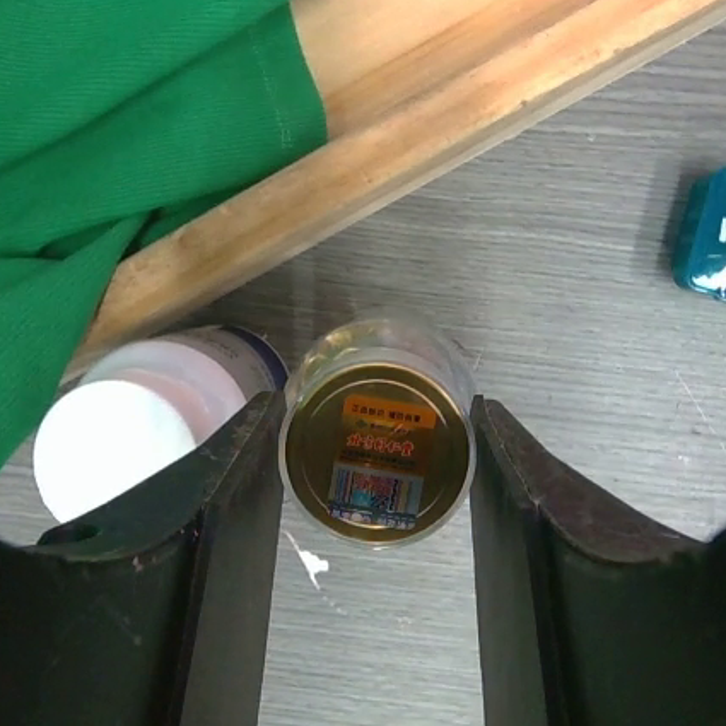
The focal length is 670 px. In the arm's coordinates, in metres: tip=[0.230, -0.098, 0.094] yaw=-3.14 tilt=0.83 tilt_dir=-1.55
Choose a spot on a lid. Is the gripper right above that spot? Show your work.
Lid: pixel (378, 451)
Spot straight below the gripper: (371, 412)
Gap right in the picture: about 0.002 m
Gap up in the picture: about -0.004 m
Picture right, in the arm's axes = (cos(yaw), sin(yaw)) = (cos(-3.14), sin(-3.14)) = (-1.000, -0.002)
Picture up, in the arm's axes = (-sin(yaw), cos(yaw)) = (0.002, -1.000)
Move = gap right * picture right + gap up * picture up = 0.002 * (-1.000, -0.002) + (-0.004) * (0.002, -1.000) = (-0.002, 0.004) m
New position = tip + move = (0.230, -0.098) + (-0.002, 0.004) = (0.228, -0.094) m
Length of the move = sqrt((-0.002)^2 + 0.004^2) = 0.004 m
Lined up (within 0.02 m)? 0.004 < 0.02, so yes
